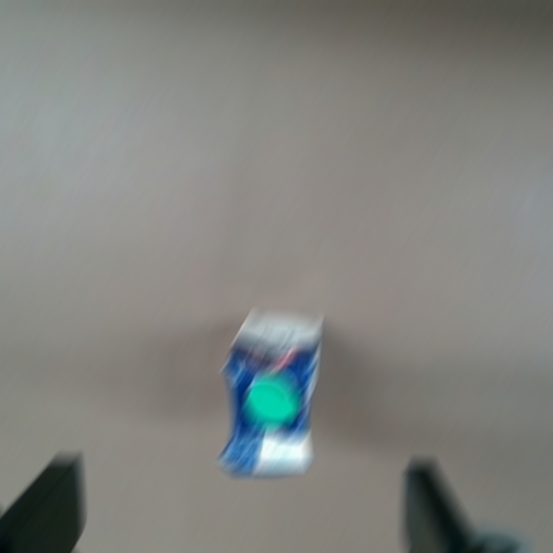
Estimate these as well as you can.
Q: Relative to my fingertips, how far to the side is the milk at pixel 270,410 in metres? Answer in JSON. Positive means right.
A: {"right_m": 0.003}
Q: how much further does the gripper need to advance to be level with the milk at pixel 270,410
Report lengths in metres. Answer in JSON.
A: {"estimate_m": 0.205}
